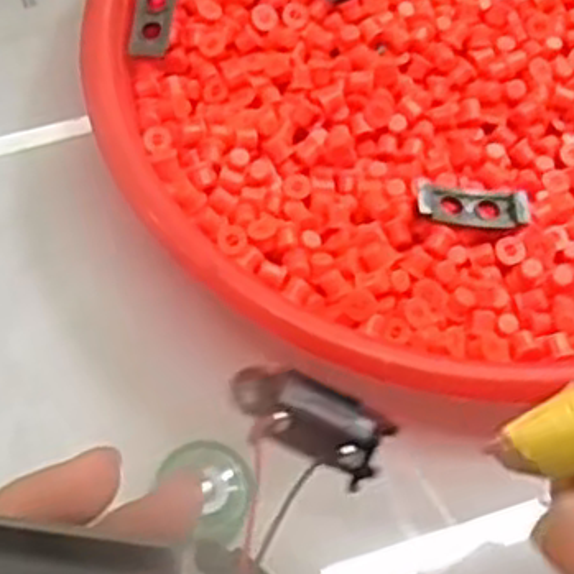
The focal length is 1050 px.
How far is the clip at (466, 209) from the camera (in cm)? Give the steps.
Edges: (416, 203), (531, 212)
True size ≈ 3.6 cm
Size in pixels = √((531 - 416)² + (212 - 203)²) = 115 px
Depth = focal length · true size / size in pixels = 1050 · 3.6 / 115 = 32.9 cm
